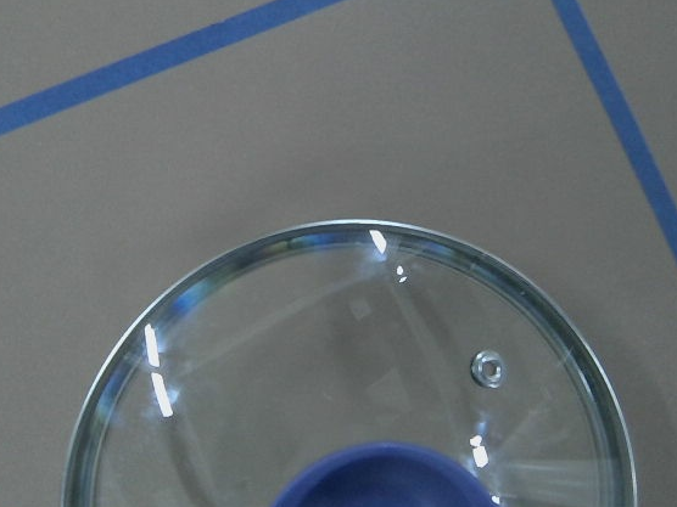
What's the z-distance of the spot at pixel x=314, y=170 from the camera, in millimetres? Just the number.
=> 224
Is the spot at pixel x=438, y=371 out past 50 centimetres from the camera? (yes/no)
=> no
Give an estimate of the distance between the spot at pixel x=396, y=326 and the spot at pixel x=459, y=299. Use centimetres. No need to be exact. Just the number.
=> 3
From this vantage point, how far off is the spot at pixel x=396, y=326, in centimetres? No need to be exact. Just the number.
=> 22
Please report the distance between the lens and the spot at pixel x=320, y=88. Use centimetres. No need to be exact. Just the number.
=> 23
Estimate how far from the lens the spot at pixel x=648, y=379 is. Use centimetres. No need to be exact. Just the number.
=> 23
